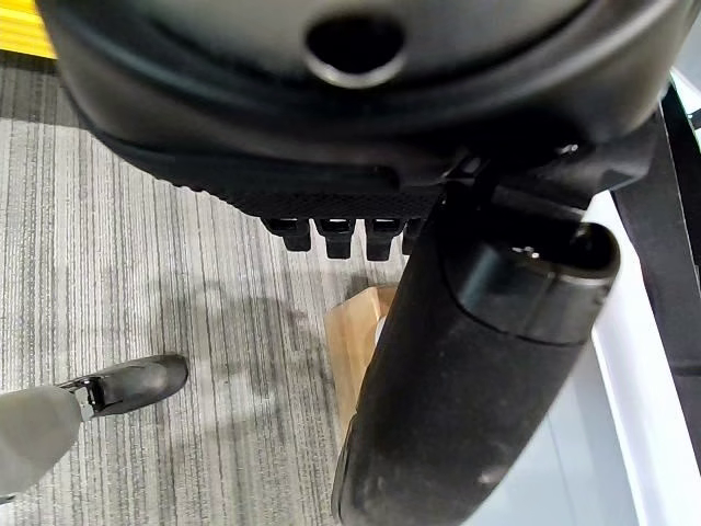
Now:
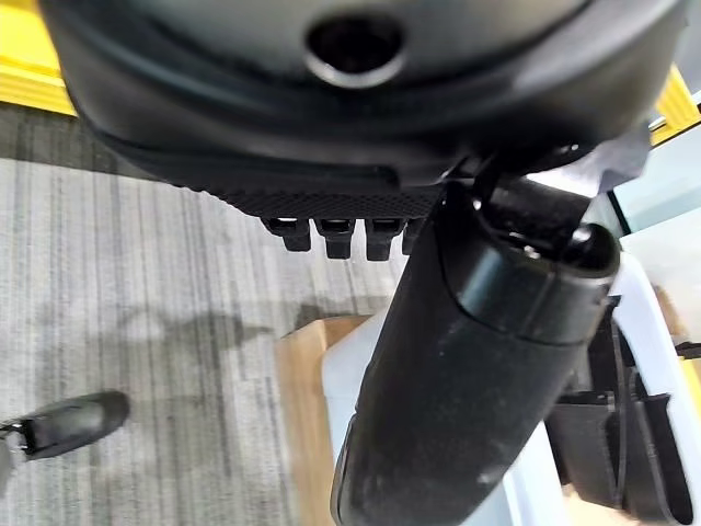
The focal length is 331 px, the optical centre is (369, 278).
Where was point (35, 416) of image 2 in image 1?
[103, 374]
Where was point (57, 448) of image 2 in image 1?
[124, 406]
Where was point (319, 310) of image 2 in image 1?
[369, 282]
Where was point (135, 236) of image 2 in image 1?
[190, 203]
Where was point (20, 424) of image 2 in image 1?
[88, 381]
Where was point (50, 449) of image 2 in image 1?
[117, 406]
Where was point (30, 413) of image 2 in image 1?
[98, 371]
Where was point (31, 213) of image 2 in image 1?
[93, 180]
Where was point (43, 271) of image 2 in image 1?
[107, 237]
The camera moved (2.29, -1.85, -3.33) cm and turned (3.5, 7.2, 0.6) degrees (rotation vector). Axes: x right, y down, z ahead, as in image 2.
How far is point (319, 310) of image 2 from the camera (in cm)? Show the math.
Same point in image 1: (369, 282)
Lens distortion: small
Corrected for the turn = (369, 282) rotated by (-3.5, -7.2, -0.6) degrees = (327, 303)
Shift in x = 327 - 319 = 8 px, too small to triangulate
Depth by eye ~ 69.0 cm
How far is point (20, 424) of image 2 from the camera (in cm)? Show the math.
Same point in image 1: (88, 381)
Lens distortion: too large to triangulate
Depth by eye ~ 43.0 cm
